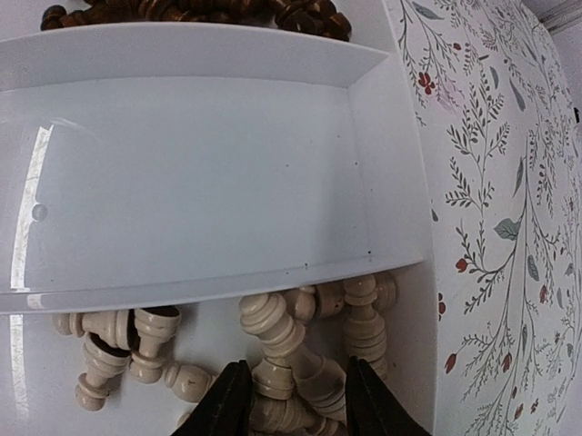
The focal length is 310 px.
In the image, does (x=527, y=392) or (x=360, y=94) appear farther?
(x=527, y=392)

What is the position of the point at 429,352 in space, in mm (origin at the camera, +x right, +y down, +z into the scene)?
(50, 50, 99)

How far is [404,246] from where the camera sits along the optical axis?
0.111 m

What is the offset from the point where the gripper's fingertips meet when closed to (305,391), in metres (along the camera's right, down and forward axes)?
(0.003, 0.006, -0.002)

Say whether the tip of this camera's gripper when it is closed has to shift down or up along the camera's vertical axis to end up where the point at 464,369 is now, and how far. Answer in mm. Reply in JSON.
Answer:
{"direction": "down", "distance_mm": 41}

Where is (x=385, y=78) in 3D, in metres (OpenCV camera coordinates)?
(0.037, -0.054, 0.111)

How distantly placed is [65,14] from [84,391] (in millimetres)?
140

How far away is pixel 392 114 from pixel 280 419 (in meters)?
0.118

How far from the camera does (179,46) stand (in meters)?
0.087

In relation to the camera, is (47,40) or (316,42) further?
(316,42)

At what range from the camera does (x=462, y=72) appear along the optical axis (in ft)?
0.584

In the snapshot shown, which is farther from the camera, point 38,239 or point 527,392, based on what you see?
point 527,392

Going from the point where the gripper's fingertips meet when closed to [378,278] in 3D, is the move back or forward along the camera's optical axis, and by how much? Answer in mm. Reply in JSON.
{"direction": "forward", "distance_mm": 19}

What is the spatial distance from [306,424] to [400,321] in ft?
0.177

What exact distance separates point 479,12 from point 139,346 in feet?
1.137

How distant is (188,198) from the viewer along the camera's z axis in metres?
0.104

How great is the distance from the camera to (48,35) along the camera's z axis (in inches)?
2.41

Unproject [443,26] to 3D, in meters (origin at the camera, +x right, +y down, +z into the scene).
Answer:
(0.110, -0.138, 0.178)

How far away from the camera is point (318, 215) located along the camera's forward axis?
122mm

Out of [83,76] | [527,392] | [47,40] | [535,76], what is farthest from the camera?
[535,76]

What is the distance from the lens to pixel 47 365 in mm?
78

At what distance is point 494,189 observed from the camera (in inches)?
6.91

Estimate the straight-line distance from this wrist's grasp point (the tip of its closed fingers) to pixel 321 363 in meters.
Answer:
0.009

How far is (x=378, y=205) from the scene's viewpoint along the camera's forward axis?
0.122 metres

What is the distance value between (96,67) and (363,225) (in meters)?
0.122

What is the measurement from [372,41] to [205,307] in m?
0.125

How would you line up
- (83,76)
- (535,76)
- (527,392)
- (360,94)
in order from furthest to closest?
(535,76) > (527,392) > (360,94) > (83,76)
